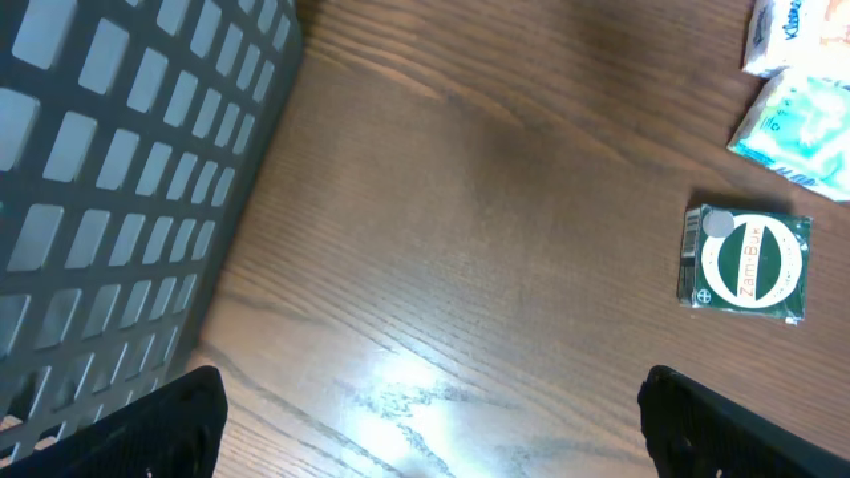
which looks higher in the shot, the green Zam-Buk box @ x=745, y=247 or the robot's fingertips The green Zam-Buk box @ x=745, y=247 is higher in the shot.
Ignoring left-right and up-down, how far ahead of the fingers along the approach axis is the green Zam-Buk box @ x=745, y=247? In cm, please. Estimated 15.8 centimeters.
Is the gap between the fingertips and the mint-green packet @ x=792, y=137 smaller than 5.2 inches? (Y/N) N
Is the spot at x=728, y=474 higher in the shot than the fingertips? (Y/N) N.
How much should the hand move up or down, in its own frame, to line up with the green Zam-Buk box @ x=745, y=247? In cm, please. The up/down offset of the green Zam-Buk box @ x=745, y=247 from the tool axis, in the gripper's frame, is 4.5 centimeters down.
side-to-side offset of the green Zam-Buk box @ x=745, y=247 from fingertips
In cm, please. For the green Zam-Buk box @ x=745, y=247: 19.1 centimeters right.
